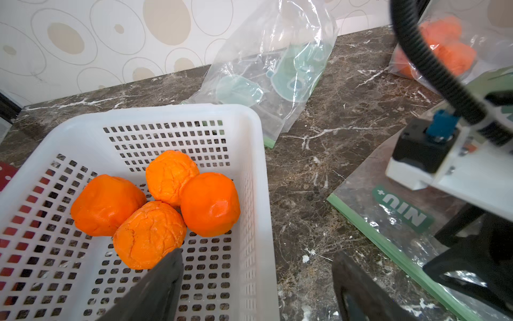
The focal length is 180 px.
**Question:** If this photo were rotated 180 degrees, which would then sit nearer the bottom edge, the orange seen at <109, 198> or the green zip strip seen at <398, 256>?
**Answer:** the orange

**Question:** To switch this shot from landscape to portrait, suppose you rotate it a quarter turn to the left, counterclockwise. Would the orange seen at <109, 198> then sit above or below the green zip strip?
**Answer:** below

**Question:** With image x growing to the right, if the target is the green zip strip and the gripper is at the orange seen at <109, 198>, is the error (target x minus gripper x) negative or positive?
**Answer:** positive

**Question:** Sweeping your gaze up the frame from its lower edge, which would you notice first, the orange seen at <109, 198> or the green zip strip?
**Answer:** the green zip strip

